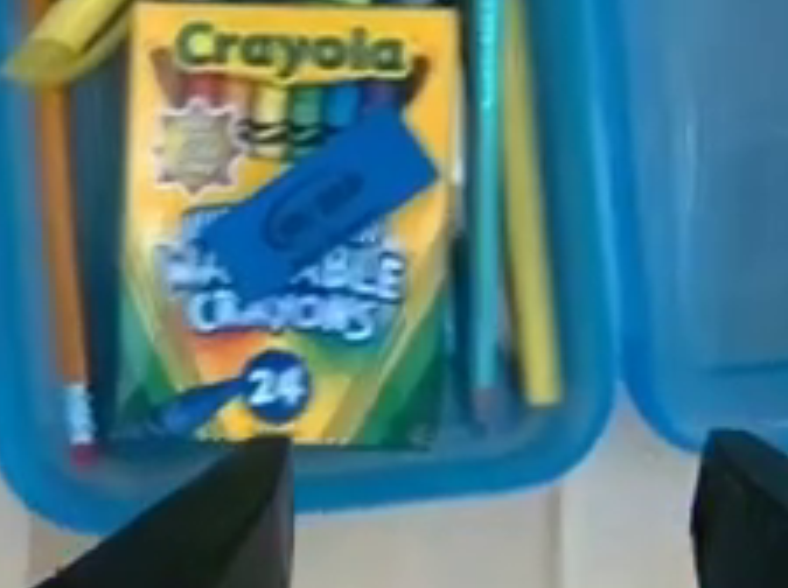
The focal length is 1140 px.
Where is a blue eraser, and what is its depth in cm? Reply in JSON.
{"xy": [327, 194], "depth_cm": 24.6}
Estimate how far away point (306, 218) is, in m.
0.245
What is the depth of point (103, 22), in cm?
27.0
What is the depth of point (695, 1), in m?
0.305
